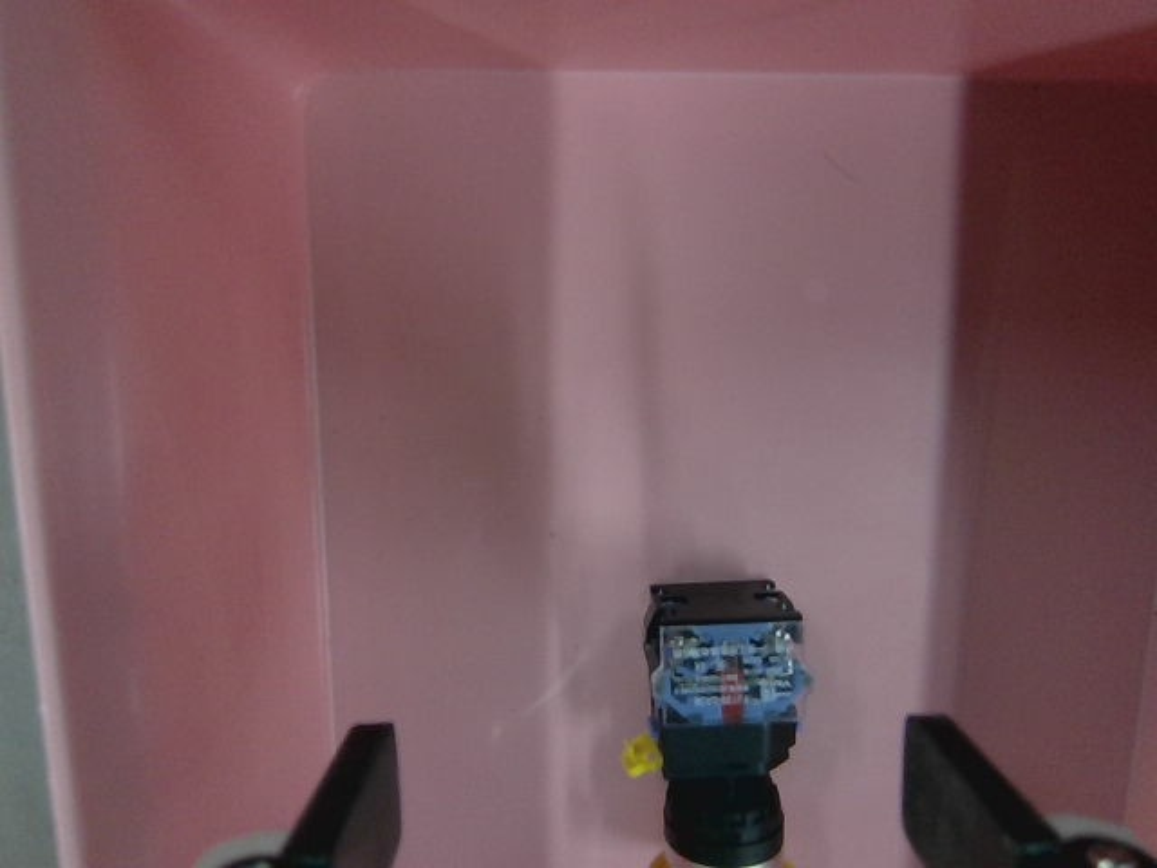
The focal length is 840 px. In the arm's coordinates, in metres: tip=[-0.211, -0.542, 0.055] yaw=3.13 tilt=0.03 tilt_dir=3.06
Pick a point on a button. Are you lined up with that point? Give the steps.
Button: at (724, 715)
Going straight down, the gripper lands at: (624, 639)
Gap right in the image ~ 0.020 m
Gap up in the image ~ -0.007 m
Image right, in the arm's axes = (cos(yaw), sin(yaw)) = (cos(3.13), sin(3.13)) = (-1.000, 0.012)
Image up, in the arm's axes = (-sin(yaw), cos(yaw)) = (-0.012, -1.000)
Move = gap right * image right + gap up * image up = 0.020 * (-1.000, 0.012) + (-0.007) * (-0.012, -1.000) = (-0.020, 0.007) m
Target = tip + move = (-0.211, -0.542) + (-0.020, 0.007) = (-0.231, -0.535) m
Length of the move = sqrt((-0.020)**2 + 0.007**2) = 0.021 m
Lined up (within 0.02 m)? 0.021 >= 0.02, so no
